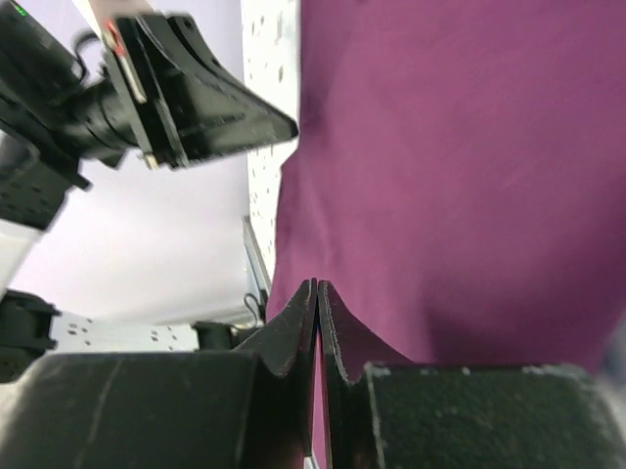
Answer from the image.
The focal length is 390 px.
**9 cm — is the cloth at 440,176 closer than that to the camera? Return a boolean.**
False

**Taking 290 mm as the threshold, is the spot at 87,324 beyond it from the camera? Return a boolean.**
True

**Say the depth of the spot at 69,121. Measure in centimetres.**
Approximately 29.3 cm.

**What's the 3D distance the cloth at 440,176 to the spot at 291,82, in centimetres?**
Approximately 25.4 cm.

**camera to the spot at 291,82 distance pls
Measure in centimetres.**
Approximately 36.3 cm.

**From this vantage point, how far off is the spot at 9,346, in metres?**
Approximately 0.422 m.

